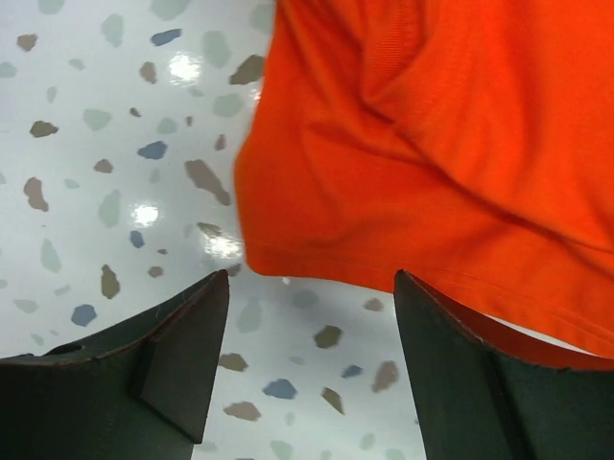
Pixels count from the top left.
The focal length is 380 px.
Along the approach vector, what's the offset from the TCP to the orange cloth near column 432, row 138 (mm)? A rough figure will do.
Approx. 62 mm.
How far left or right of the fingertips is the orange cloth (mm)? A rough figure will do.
Right by 55 mm.
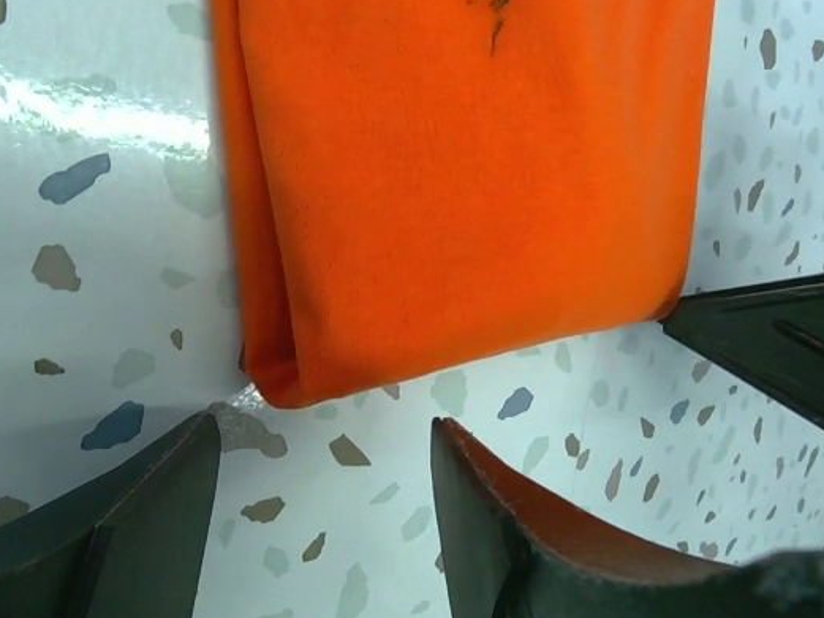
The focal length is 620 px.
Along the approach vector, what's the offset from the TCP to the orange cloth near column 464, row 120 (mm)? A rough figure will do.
Approx. 61 mm.
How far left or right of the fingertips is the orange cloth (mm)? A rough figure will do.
Right by 36 mm.
